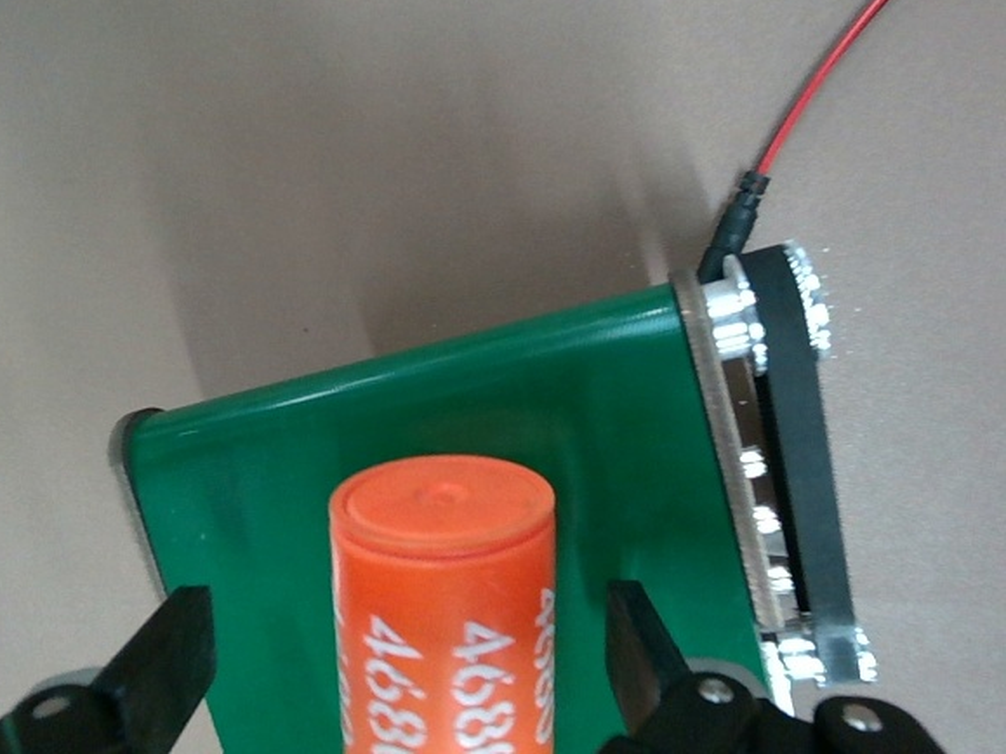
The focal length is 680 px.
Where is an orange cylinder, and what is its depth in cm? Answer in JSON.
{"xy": [440, 537], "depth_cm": 12.8}
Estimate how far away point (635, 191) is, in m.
0.206
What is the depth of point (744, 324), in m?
0.141
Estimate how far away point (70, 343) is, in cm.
26.7
